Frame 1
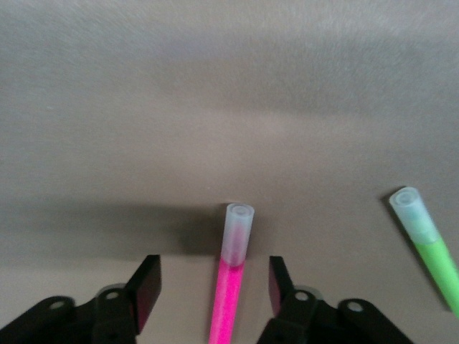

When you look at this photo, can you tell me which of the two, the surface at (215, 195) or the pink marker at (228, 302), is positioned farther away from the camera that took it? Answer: the pink marker at (228, 302)
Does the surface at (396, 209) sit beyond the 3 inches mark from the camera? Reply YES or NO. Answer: YES
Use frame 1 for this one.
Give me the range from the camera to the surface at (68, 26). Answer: 4.6 inches
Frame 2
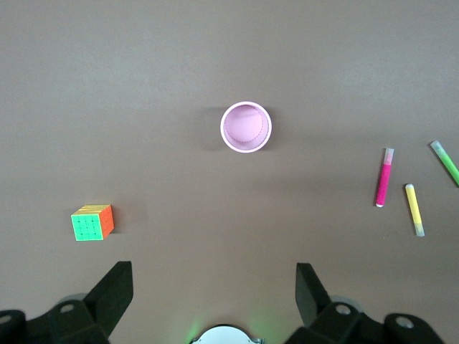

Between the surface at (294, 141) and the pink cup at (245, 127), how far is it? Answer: 4.4 inches
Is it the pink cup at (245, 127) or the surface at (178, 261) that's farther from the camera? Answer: the surface at (178, 261)
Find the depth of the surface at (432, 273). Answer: 25.9 inches
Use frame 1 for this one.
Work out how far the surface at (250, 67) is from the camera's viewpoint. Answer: 5.0 inches
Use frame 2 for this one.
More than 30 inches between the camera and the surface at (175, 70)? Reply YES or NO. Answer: NO
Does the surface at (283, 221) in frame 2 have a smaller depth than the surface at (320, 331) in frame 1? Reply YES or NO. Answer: NO
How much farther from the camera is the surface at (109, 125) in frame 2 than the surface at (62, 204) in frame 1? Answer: 16.9 inches
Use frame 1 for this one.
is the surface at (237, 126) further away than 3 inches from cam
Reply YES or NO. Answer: YES
